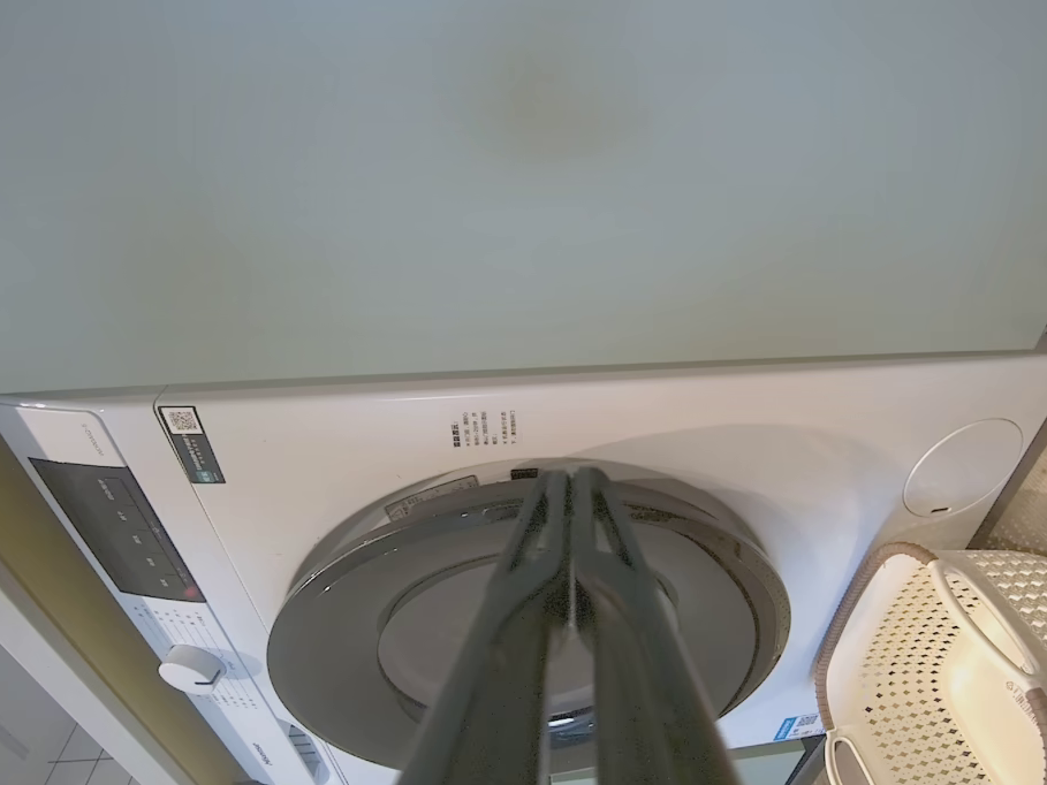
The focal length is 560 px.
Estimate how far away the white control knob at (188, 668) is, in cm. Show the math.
Actual size ≈ 5.2 cm
Edges: (167, 654), (214, 685)
Size in pixels = √((214 − 167)² + (685 − 654)²) = 56 px
Depth = focal length × actual size ÷ size in pixels = 560 × 5.2 ÷ 56 = 52.0 cm
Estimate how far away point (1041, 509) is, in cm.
50.4
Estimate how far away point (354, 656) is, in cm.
50.3
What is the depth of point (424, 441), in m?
0.40
